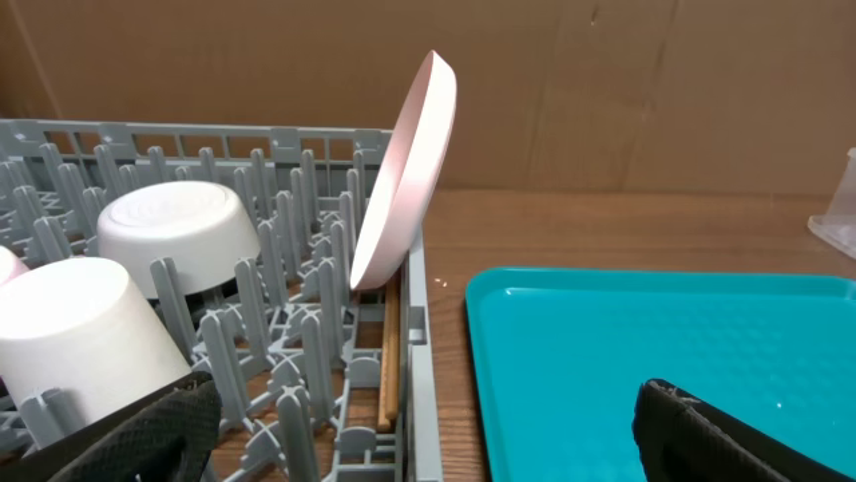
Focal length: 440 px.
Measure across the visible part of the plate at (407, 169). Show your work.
Real size ≈ 15.2 cm
Edge pixels: (370, 288), (445, 62)
Size in pixels = sqrt((445 - 370)^2 + (288 - 62)^2) = 238 px
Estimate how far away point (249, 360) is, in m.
0.300
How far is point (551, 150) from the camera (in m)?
0.599
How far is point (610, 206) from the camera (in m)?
0.592
